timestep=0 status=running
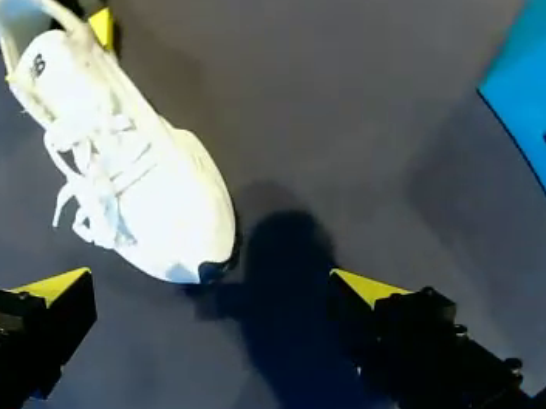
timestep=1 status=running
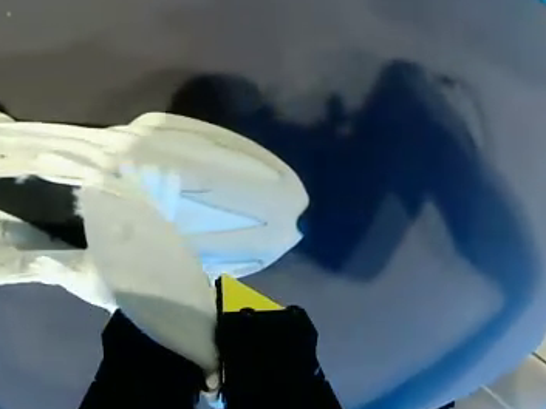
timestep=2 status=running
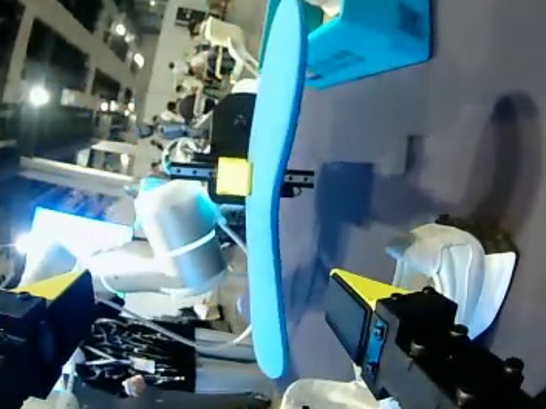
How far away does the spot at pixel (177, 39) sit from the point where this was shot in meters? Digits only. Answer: 5.755
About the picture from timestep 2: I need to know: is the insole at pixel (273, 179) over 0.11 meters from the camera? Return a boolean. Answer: true
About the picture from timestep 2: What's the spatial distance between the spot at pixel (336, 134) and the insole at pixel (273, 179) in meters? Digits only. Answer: 0.453
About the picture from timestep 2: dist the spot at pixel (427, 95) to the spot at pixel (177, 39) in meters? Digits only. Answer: 6.604
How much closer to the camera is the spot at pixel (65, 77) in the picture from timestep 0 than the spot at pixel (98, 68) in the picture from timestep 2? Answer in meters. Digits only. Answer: 5.645
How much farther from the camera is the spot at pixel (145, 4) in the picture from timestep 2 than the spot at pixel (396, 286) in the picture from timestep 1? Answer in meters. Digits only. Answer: 5.518
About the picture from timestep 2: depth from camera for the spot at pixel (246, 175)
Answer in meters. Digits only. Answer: 0.216
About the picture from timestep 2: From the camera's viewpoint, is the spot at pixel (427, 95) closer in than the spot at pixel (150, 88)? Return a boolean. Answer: true
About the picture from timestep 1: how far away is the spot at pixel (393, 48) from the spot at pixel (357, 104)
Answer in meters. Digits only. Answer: 0.062
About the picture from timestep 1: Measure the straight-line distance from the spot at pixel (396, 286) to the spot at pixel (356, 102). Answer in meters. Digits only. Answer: 0.177
